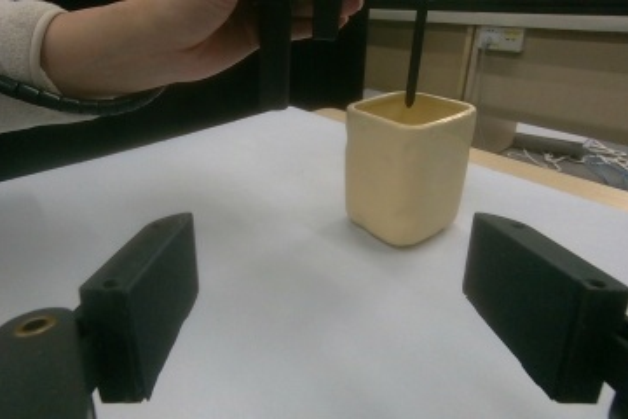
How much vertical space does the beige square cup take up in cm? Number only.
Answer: 11.0
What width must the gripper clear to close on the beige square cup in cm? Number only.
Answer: 9.9
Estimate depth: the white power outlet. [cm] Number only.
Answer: 142.6
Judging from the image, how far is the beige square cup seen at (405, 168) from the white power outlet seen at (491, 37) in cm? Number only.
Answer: 145.7
